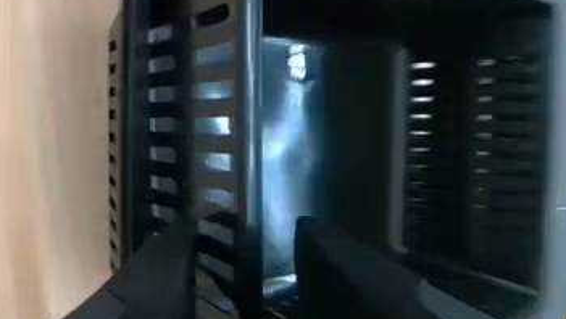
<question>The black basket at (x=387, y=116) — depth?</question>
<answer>30.2cm</answer>
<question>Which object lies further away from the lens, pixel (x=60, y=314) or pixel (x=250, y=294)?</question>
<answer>pixel (x=60, y=314)</answer>
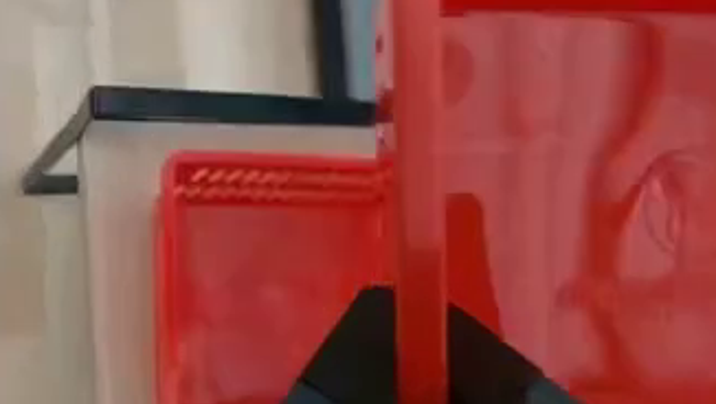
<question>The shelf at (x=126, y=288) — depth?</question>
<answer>28.6cm</answer>
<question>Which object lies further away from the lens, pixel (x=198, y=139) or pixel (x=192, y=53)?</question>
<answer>pixel (x=192, y=53)</answer>
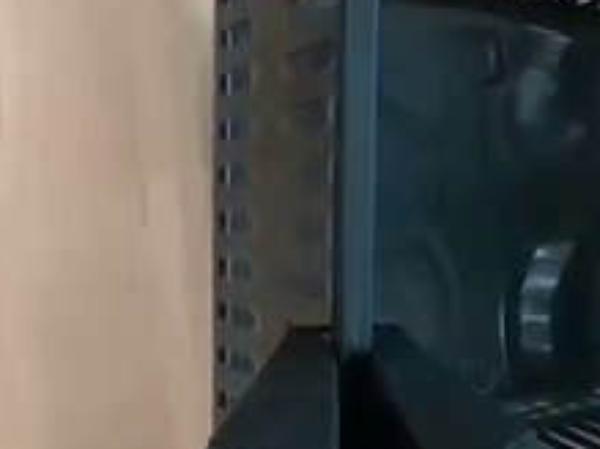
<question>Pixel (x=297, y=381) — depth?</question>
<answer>9.1cm</answer>
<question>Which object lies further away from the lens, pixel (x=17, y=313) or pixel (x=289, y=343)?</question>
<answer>pixel (x=17, y=313)</answer>
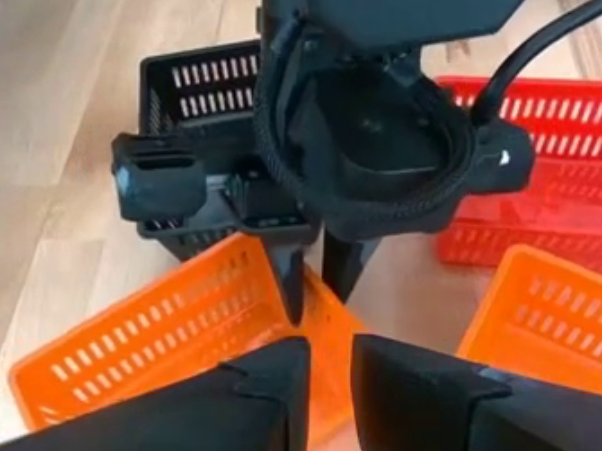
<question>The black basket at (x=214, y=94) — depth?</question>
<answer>41.8cm</answer>
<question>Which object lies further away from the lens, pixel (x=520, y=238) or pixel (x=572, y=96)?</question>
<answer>pixel (x=572, y=96)</answer>
